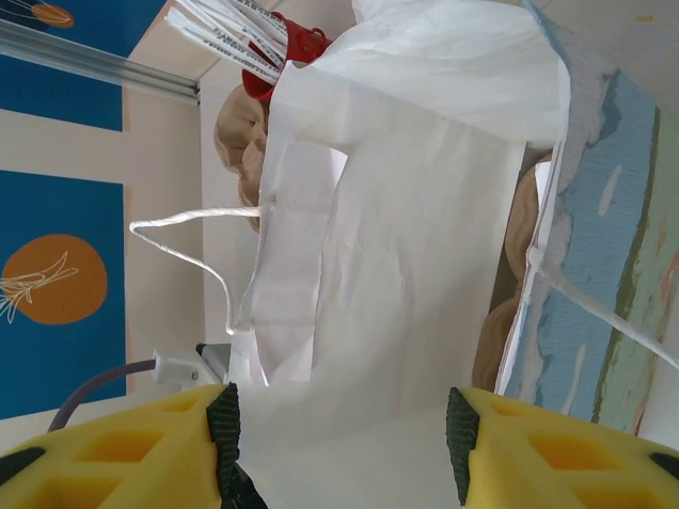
### Quick check: how far is the straw wrappers at (227, 30) from the surface at (612, 90)? No need to be exact.
approximately 462 mm

### Depth reading at the straw wrappers at (227, 30)? No need to be exact.
approximately 493 mm

### I need to know: is the surface at (218, 447) over 100 mm from the camera?
no

### I need to know which is nearer the camera, the surface at (370, 48) or the surface at (190, 354).
the surface at (370, 48)

### From where this photo was taken, how far away is the surface at (612, 90)? No need to be exact.
approximately 151 mm

### What's the depth to the surface at (54, 296)? No need to be exact.
approximately 734 mm

### Find the depth of the surface at (229, 102). No need to be exact.
approximately 574 mm

